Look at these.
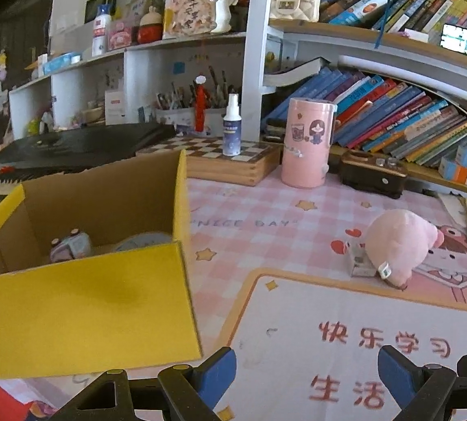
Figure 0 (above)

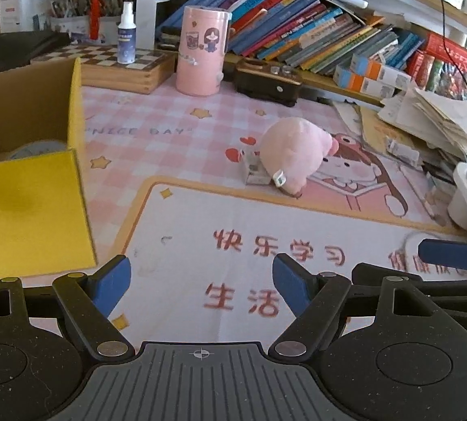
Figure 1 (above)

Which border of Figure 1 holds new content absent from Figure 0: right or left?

right

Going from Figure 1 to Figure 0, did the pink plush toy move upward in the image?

no

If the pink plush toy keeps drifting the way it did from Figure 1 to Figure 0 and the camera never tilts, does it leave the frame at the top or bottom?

bottom

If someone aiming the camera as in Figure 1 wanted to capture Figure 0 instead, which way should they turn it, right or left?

left

